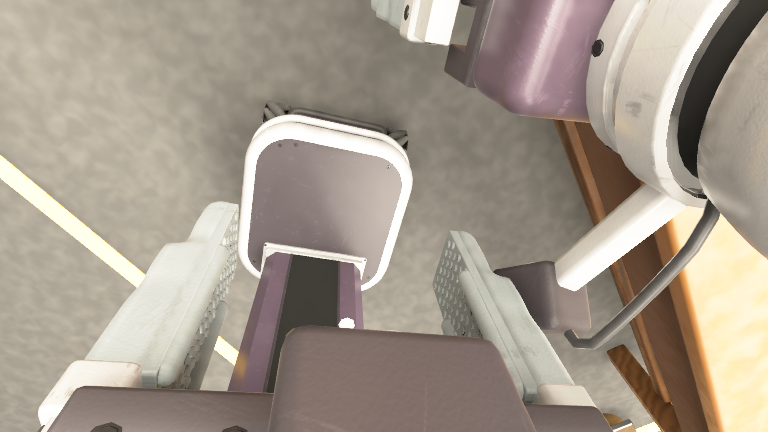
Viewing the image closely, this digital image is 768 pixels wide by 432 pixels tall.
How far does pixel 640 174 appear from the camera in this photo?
3.93 inches

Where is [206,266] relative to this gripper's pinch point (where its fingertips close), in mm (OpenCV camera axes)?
(-33, 2, -48)

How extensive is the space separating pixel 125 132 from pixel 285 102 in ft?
1.462

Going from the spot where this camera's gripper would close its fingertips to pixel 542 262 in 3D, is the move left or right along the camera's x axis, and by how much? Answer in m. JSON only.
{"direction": "right", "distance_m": 0.068}

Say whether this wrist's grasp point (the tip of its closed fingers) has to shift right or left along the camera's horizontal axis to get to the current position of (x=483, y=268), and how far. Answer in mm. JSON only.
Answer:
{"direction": "right", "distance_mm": 50}

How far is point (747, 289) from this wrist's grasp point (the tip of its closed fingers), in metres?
0.560

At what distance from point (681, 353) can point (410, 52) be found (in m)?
0.880

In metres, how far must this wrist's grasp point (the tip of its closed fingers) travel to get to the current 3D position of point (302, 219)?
0.845

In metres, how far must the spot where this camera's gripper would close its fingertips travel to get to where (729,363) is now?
0.656

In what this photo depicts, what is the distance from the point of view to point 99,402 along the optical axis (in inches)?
2.39

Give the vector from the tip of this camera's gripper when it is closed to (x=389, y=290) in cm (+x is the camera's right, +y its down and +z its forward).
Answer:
(3.6, 25.9, 128.0)

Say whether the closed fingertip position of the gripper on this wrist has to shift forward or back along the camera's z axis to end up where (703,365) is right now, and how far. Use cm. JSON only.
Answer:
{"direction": "forward", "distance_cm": 39.4}

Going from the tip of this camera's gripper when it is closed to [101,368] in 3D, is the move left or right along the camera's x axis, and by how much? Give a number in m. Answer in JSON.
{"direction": "left", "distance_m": 0.037}

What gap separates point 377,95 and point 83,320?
128.1cm

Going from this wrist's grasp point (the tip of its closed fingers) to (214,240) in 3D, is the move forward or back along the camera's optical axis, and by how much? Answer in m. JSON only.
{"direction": "back", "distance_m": 0.037}

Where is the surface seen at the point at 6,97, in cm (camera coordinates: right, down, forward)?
(-96.7, -30.3, 101.2)

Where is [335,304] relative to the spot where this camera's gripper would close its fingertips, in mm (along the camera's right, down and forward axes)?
(-92, 185, 726)

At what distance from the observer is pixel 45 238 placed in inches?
47.84

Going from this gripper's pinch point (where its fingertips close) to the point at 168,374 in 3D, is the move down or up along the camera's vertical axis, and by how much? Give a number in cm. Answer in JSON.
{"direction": "down", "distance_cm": 2.0}

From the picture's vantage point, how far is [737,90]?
0.069m
